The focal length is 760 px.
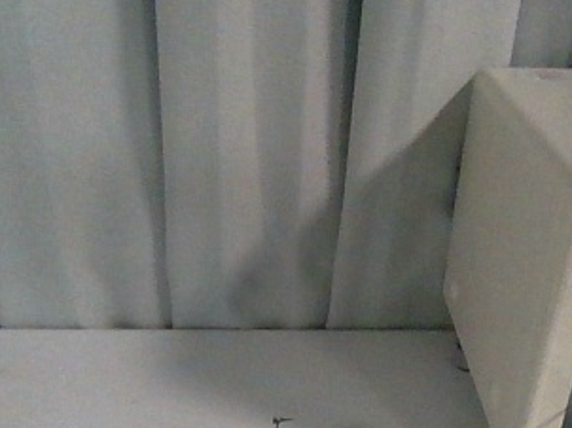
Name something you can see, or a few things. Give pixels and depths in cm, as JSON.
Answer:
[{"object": "oven", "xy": [533, 252], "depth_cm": 37.7}]

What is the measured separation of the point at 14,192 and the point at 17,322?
0.114m

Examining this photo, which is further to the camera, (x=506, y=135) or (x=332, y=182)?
(x=332, y=182)

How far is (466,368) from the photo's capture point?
538 mm

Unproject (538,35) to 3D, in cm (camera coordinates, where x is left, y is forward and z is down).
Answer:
(-16.0, 49.2, -11.2)

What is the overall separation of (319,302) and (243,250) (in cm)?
7.3

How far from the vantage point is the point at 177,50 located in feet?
1.535

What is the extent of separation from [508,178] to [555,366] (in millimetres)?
109

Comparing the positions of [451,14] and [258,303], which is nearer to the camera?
[451,14]

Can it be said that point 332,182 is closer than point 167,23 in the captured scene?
No

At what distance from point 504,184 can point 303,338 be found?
21.6 cm

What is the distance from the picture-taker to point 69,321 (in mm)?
569

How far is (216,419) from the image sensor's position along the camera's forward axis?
48.9 centimetres

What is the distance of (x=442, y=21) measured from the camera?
46.6cm

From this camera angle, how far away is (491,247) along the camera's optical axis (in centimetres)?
44.3

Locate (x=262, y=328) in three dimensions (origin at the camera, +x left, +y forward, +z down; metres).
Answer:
(0.018, 0.579, 0.089)

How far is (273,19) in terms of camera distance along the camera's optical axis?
467 mm

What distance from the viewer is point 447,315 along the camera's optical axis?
22.50 inches
